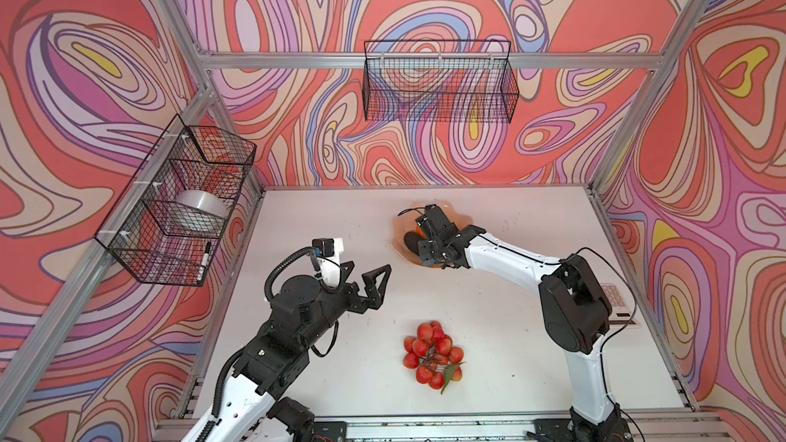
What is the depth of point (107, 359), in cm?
65.0
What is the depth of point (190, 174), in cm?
78.1
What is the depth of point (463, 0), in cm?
84.8
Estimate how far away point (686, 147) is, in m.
0.870
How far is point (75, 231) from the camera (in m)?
0.586
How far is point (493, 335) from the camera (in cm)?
90.9
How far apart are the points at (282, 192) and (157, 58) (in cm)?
55.0
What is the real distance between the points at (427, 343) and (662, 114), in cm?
88.2
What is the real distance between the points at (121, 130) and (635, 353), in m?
1.241
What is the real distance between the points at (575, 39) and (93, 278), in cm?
116.2
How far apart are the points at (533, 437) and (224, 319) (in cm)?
79.5
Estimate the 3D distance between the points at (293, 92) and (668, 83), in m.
1.022
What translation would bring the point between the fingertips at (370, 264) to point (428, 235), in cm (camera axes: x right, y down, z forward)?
12.0, -5.8, 6.7
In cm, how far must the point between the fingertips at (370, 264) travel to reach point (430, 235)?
15.1
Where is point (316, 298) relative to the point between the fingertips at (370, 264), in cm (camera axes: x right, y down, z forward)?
-5.8, 2.6, -18.9
